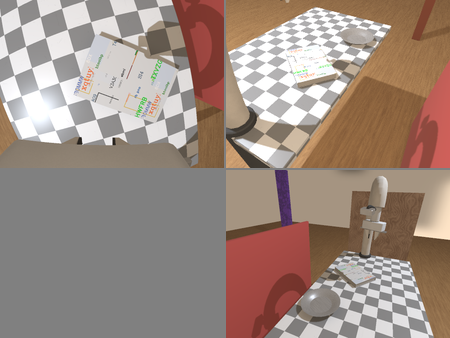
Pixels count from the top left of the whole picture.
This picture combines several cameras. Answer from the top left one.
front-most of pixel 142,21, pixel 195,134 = Pixel 142,21
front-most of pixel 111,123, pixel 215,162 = Pixel 111,123
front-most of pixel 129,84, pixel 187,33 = Pixel 129,84
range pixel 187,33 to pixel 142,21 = 65.7 centimeters
